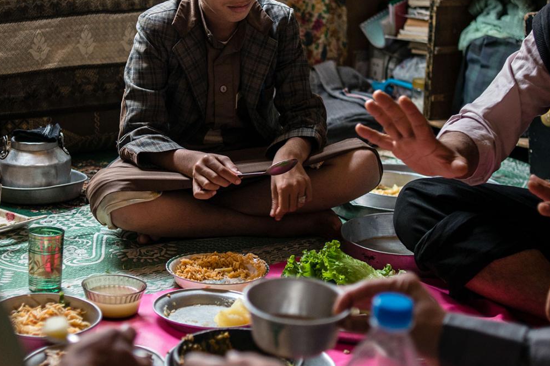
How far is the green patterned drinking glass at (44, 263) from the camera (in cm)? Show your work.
Edge pixels: (46, 225), (44, 292)
True size: about 17.2 cm
Apparent size = sqrt((46 - 44)^2 + (292 - 225)^2) = 67 px
Focal length: about 900 px
Distance from the camera = focal length * true size / apparent size = 900 * 17.2 / 67 = 231.0 cm
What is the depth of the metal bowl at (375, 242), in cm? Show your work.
Edge pixels: (345, 252), (411, 252)
True size: about 21.9 cm
Apparent size = 411 - 345 = 66 px
Distance from the camera = focal length * true size / apparent size = 900 * 21.9 / 66 = 298.6 cm
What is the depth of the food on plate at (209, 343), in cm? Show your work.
Edge pixels: (178, 346), (231, 343)
True size: about 10.7 cm
Apparent size = sqrt((231 - 178)^2 + (346 - 343)^2) = 53 px
Distance from the camera = focal length * true size / apparent size = 900 * 10.7 / 53 = 181.7 cm
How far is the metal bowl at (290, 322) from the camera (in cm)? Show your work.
Edge pixels: (248, 311), (350, 311)
True size: about 16.6 cm
Apparent size = 350 - 248 = 102 px
Distance from the camera = focal length * true size / apparent size = 900 * 16.6 / 102 = 146.5 cm
